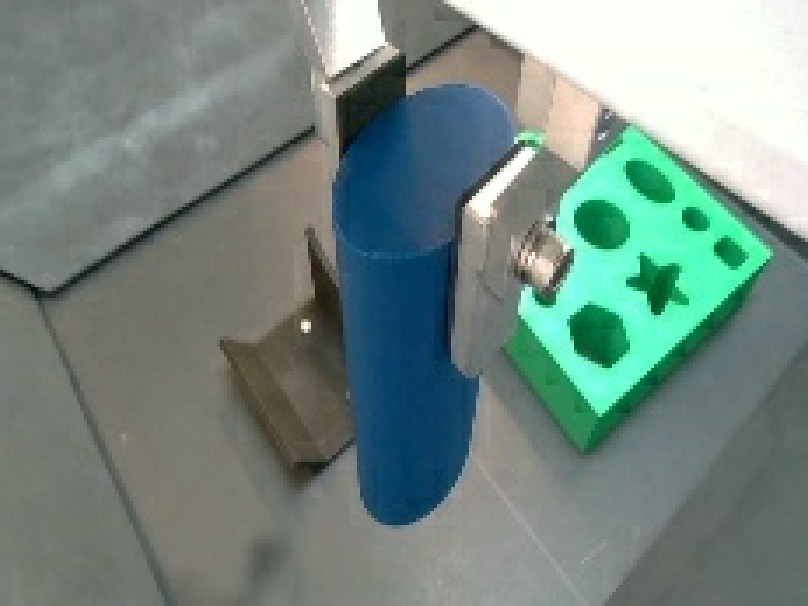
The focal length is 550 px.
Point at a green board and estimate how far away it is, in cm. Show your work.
Pixel: (659, 260)
Edge pixels: (526, 374), (707, 193)
Apparent size = sqrt((707 - 526)**2 + (374 - 193)**2) = 256 px
Physical size ~ 23.3 cm
Depth = focal length * physical size / apparent size = 550 * 23.3 / 256 = 50.1 cm
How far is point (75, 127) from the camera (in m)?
0.552
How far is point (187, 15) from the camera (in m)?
0.587
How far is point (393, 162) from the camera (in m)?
0.129
